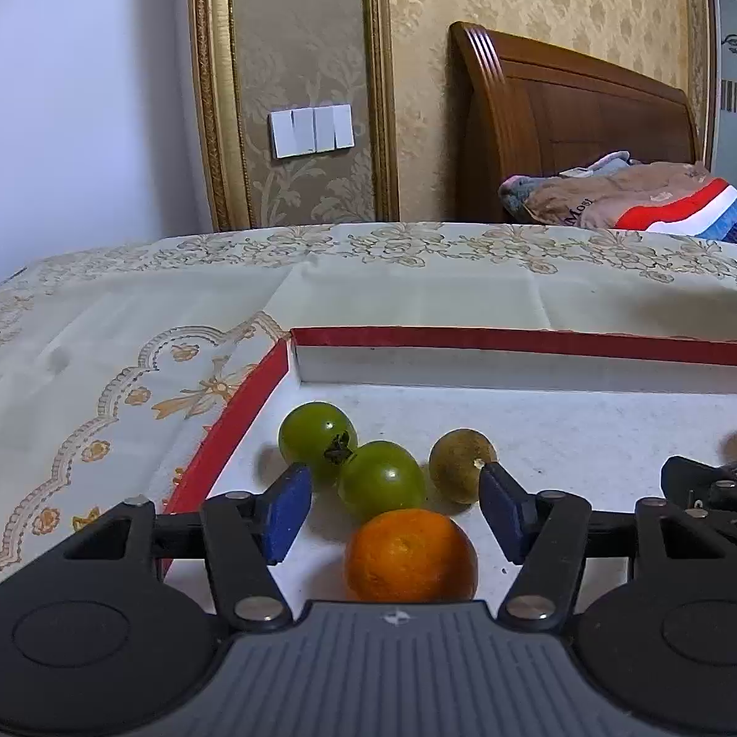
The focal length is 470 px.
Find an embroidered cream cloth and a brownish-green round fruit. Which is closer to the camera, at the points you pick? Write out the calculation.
Embroidered cream cloth: at (75, 392), depth ≈ 26.1 cm
Brownish-green round fruit: at (456, 458), depth ≈ 17.9 cm
Depths: 17.9 < 26.1
Answer: brownish-green round fruit
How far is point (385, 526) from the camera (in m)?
0.141
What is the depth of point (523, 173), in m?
1.061
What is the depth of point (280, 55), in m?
0.685
